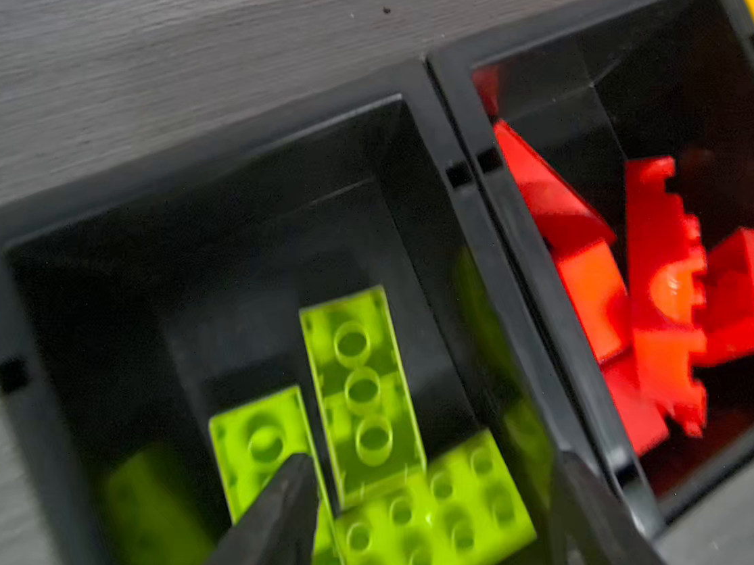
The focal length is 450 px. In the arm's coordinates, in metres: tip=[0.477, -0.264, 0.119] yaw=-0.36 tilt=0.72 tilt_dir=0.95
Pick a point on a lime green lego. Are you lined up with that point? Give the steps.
Lime green lego: pixel (369, 422)
Where the gripper would land if lowered straight down: (383, 424)
Gap right in the picture ≈ -0.005 m
Gap up in the picture ≈ 0.000 m
Picture right, in the arm's axes = (cos(yaw), sin(yaw)) = (cos(-0.36), sin(-0.36)) = (0.936, -0.352)
Picture up, in the arm's axes = (-sin(yaw), cos(yaw)) = (0.352, 0.936)
Move = gap right × picture right + gap up × picture up = -0.005 × (0.936, -0.352) + 0.000 × (0.352, 0.936) = (-0.005, 0.002) m
New position = tip + move = (0.477, -0.264) + (-0.005, 0.002) = (0.472, -0.262) m
Distance to move = √((-0.005)² + 0.002²) = 0.005 m
Lined up (within 0.02 m)? 0.005 < 0.02, so yes
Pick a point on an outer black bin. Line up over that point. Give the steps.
Outer black bin: pixel (640, 74)
Where the gripper would land if lowered straight down: (383, 424)
Gap right in the picture ≈ 0.107 m
Gap up in the picture ≈ 0.131 m
Picture right, in the arm's axes = (cos(yaw), sin(yaw)) = (cos(-0.36), sin(-0.36)) = (0.936, -0.352)
Picture up, in the arm's axes = (-sin(yaw), cos(yaw)) = (0.352, 0.936)
Move = gap right × picture right + gap up × picture up = 0.107 × (0.936, -0.352) + 0.131 × (0.352, 0.936) = (0.146, 0.085) m
New position = tip + move = (0.477, -0.264) + (0.146, 0.085) = (0.623, -0.179) m
Distance to move = √(0.146² + 0.085²) = 0.169 m
Lined up before the move (within 0.02 m)? 0.169 ≥ 0.02, so no
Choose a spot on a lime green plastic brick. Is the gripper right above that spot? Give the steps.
Lime green plastic brick: pixel (428, 535)
Where the gripper would land if lowered straight down: (383, 424)
Gap right in the picture ≈ 0.016 m
Gap up in the picture ≈ -0.035 m
Picture right, in the arm's axes = (cos(yaw), sin(yaw)) = (cos(-0.36), sin(-0.36)) = (0.936, -0.352)
Picture up, in the arm's axes = (-sin(yaw), cos(yaw)) = (0.352, 0.936)
Move = gap right × picture right + gap up × picture up = 0.016 × (0.936, -0.352) + (-0.035) × (0.352, 0.936) = (0.003, -0.038) m
New position = tip + move = (0.477, -0.264) + (0.003, -0.038) = (0.480, -0.302) m
Distance to move = √(0.003² + (-0.038)²) = 0.038 m
Lined up (within 0.02 m)? 0.038 ≥ 0.02, so no
